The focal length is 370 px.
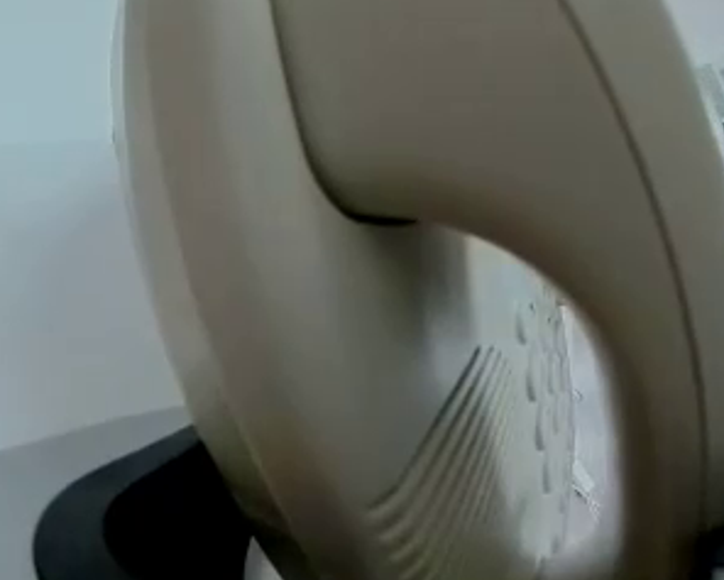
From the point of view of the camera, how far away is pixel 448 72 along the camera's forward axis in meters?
0.045

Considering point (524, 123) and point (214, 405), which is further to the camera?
point (214, 405)

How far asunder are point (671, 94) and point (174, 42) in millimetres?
73

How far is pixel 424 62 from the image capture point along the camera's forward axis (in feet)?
0.149

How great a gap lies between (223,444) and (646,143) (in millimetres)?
82

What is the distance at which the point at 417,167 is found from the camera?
0.052 meters

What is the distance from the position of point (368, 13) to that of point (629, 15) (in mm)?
38

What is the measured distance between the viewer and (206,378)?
0.063m

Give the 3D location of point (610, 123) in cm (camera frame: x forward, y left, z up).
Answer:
(3.7, -3.1, 2.1)

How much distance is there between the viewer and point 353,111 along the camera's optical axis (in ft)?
0.172

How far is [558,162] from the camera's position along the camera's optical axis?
0.042 m

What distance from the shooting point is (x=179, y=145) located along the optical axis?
0.052 meters

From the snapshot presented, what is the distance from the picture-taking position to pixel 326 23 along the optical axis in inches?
1.94

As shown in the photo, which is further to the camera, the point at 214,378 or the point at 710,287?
the point at 214,378

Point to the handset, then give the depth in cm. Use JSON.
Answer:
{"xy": [483, 81], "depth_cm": 4.3}

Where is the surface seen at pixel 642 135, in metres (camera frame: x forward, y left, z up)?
(0.035, -0.035, 0.019)

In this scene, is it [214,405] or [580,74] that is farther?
[214,405]
